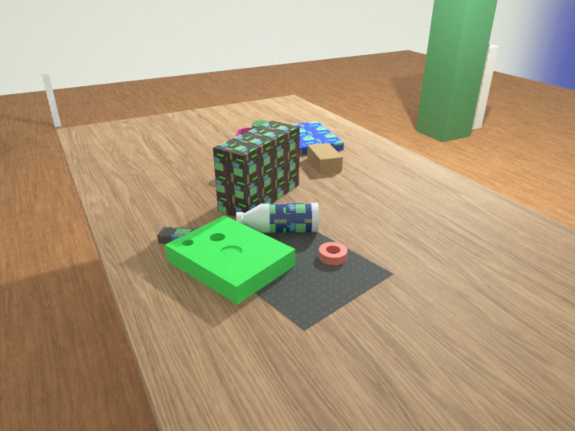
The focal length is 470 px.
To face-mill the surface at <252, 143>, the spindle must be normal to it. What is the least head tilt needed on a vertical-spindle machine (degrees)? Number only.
0
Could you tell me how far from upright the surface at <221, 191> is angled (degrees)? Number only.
0
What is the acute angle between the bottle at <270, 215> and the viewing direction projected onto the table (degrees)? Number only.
88
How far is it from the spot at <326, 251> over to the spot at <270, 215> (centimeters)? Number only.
15
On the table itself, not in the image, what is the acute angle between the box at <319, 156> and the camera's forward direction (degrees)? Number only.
15
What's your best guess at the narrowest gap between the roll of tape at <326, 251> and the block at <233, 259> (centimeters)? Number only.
6
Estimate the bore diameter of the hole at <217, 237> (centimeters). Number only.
3
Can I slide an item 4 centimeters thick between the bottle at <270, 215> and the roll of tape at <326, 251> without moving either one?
Yes.
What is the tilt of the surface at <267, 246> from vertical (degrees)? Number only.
90
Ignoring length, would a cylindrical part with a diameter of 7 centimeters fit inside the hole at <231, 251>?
No.
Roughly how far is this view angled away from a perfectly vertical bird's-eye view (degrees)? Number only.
61
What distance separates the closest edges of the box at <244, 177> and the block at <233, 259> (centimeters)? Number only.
6
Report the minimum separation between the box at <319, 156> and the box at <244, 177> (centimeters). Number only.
10
